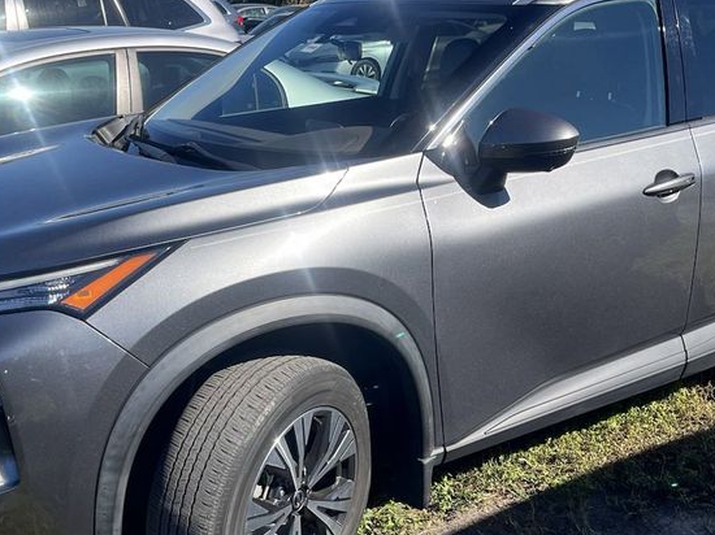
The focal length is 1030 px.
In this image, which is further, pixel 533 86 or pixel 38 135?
pixel 38 135

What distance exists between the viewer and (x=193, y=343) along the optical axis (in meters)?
2.56

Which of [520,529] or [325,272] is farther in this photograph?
[520,529]

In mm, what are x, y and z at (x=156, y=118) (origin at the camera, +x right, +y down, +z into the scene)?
(-745, -551, 3796)

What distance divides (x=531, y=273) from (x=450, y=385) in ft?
1.42

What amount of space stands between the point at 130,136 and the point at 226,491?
5.08ft

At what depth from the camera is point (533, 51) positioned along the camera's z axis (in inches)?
131

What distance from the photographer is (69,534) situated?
2.49 metres

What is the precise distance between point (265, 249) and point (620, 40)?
5.47ft

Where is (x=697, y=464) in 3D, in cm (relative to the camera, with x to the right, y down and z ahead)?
(128, 74, 388)

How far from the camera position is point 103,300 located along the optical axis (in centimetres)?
247

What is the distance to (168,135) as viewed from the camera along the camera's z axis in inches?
139

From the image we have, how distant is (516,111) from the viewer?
3.02 metres

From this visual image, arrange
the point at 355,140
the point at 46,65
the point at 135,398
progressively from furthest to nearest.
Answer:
the point at 46,65
the point at 355,140
the point at 135,398

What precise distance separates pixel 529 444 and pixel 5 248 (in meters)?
2.27

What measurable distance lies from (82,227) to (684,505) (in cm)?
231

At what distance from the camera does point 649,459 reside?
390 cm

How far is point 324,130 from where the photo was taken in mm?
3295

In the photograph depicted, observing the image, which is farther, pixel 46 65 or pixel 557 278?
pixel 46 65

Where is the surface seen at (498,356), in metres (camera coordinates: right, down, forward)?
(0.43, 0.27, 3.16)

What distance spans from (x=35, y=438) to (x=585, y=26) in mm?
2239

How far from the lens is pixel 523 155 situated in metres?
2.96

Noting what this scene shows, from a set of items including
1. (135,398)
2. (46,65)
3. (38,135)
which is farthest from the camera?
(46,65)
